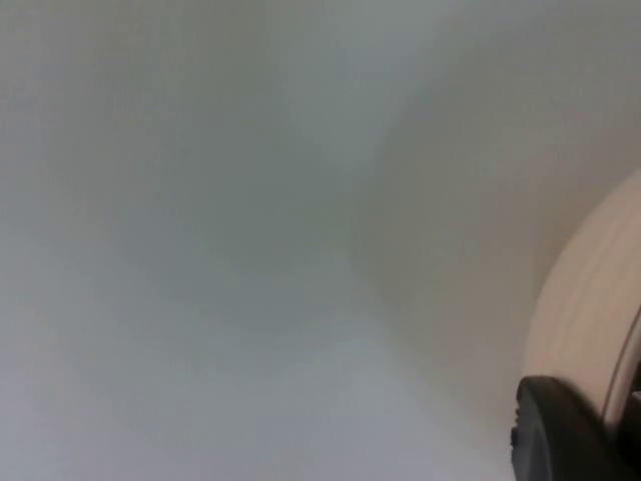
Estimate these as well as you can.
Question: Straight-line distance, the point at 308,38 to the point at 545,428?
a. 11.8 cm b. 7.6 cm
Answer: a. 11.8 cm

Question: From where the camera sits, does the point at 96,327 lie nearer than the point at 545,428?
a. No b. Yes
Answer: a. No

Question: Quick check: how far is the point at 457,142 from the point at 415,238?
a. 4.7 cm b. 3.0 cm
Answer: b. 3.0 cm

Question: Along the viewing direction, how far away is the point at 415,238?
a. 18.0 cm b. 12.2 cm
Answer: a. 18.0 cm

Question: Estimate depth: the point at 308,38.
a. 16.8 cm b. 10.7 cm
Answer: a. 16.8 cm

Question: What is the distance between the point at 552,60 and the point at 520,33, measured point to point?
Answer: 1.2 cm

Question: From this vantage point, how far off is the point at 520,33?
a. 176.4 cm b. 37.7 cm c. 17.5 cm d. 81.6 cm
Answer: c. 17.5 cm

